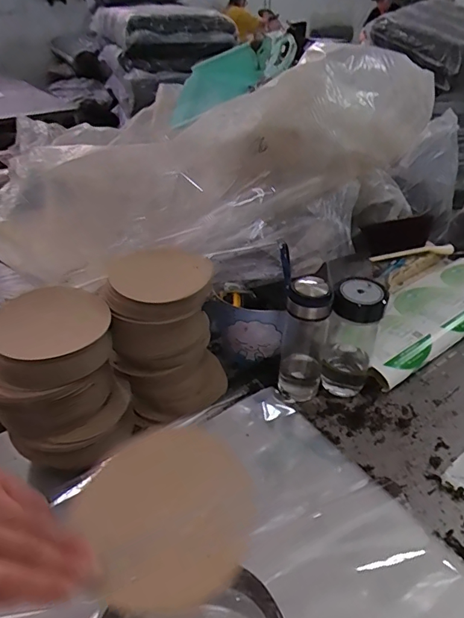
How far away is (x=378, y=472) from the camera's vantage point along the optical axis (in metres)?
0.599

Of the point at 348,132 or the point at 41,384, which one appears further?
the point at 348,132

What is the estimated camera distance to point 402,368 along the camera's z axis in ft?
2.385

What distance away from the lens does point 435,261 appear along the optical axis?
1.004 m

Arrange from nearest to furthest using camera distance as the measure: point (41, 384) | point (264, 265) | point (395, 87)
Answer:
1. point (41, 384)
2. point (264, 265)
3. point (395, 87)

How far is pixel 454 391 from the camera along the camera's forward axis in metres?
0.720

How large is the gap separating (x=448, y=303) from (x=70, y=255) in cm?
72.7

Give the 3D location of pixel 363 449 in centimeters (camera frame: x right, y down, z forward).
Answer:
(18.7, 19.9, 63.5)

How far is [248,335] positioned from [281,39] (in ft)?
2.509

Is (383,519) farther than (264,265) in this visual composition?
No

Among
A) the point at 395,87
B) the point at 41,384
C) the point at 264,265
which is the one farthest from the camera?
the point at 395,87

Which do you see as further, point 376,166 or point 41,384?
point 376,166

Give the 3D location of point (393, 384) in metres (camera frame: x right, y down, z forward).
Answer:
(0.258, 0.120, 0.711)

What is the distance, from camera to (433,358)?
0.771m

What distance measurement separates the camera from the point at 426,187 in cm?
107.9

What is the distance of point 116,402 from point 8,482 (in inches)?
11.66

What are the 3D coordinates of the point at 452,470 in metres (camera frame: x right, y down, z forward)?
(0.296, 0.217, 0.599)

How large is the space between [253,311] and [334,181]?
1.473ft

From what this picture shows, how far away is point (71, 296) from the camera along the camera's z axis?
571mm

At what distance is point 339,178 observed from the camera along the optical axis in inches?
38.37

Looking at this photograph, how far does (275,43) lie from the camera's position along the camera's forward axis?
3.477 ft

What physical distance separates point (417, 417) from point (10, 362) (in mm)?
569

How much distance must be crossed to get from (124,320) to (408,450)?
0.434m
